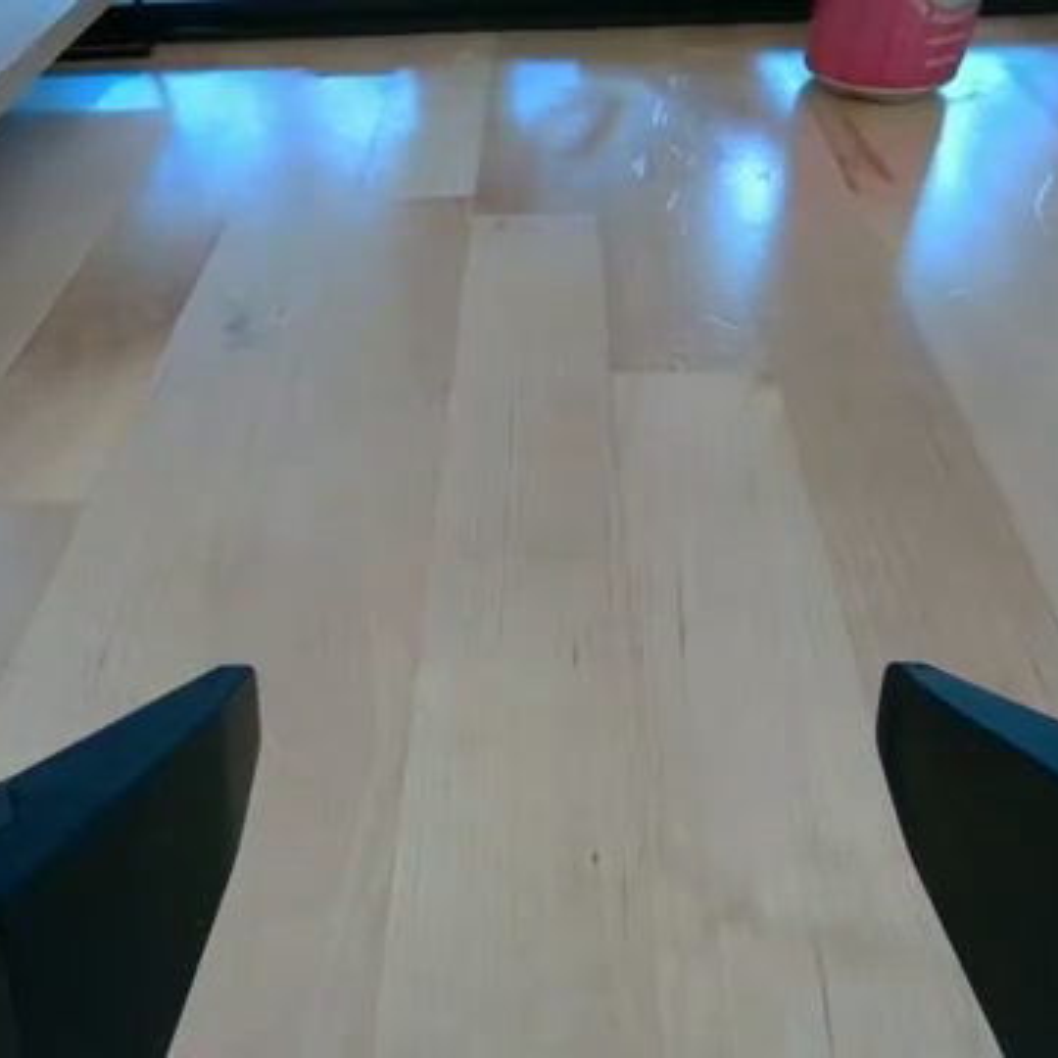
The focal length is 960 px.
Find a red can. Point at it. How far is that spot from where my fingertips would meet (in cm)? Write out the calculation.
Where the fingertips would meet: pixel (552, 706), depth ≈ 11.0 cm
Red can: pixel (909, 54), depth ≈ 38.5 cm
Ahead = object depth - fingertip depth = 38.5 - 11.0 = 27.5 cm
Right of the fingertips ≈ 17.2 cm
Down from the fingertips ≈ -21.7 cm
Straight-line distance = sqrt(ahead^2 + right^2 + down^2) = sqrt(27.5^2 + 17.2^2 + (-21.7)^2) = 39.0 cm
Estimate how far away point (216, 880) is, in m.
0.093
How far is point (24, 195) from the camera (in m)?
0.383
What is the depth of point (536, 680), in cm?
20.5
